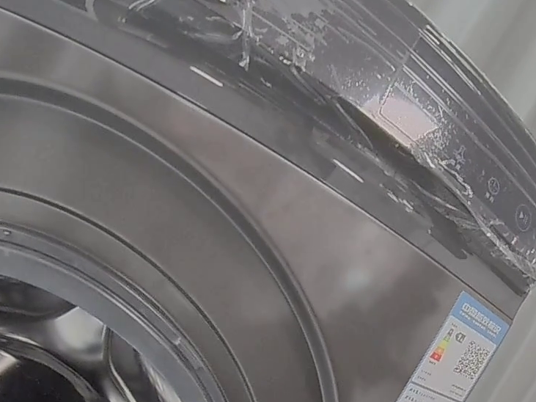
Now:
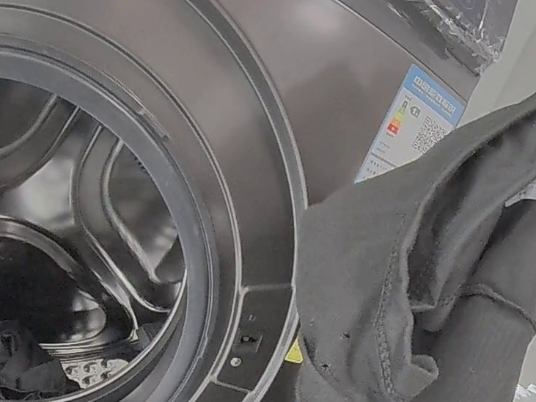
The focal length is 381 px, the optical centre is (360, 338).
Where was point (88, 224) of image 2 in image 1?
[116, 363]
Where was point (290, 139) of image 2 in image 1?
[328, 369]
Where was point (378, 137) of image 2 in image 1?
[420, 366]
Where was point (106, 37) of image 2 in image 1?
[141, 252]
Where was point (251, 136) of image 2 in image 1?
[287, 355]
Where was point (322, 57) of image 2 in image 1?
[369, 288]
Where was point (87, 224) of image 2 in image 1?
[115, 363]
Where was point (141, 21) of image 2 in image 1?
[179, 240]
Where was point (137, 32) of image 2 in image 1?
[174, 251]
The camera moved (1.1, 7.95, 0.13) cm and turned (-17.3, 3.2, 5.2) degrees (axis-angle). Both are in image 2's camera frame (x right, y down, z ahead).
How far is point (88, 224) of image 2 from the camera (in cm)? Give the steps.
In image 1: (116, 363)
Lens distortion: too large to triangulate
Depth by eye ≈ 41.6 cm
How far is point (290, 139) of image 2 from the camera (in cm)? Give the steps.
In image 1: (328, 369)
Lens distortion: too large to triangulate
Depth by eye ≈ 22.6 cm
